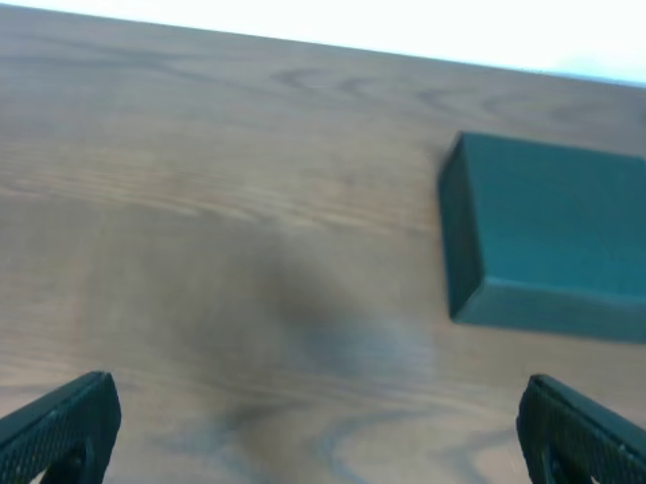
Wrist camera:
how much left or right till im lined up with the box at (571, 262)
8.5 inches to the right
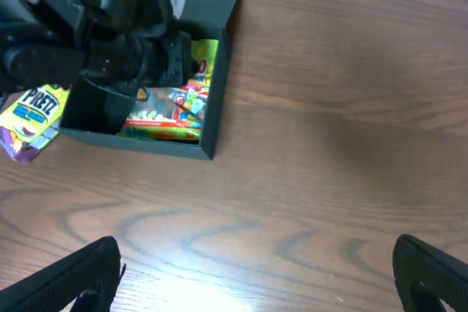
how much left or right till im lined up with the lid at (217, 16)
2.1 inches to the left
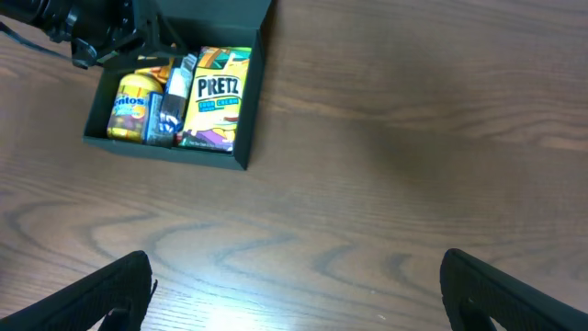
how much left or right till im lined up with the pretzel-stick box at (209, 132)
4.3 inches to the left
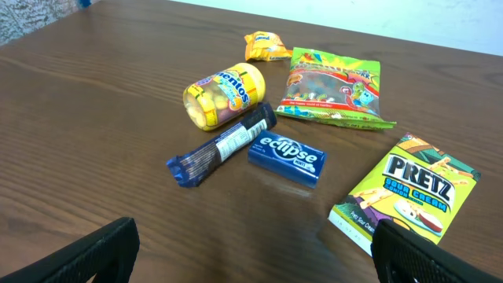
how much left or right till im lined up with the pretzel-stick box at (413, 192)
5.7 inches to the right
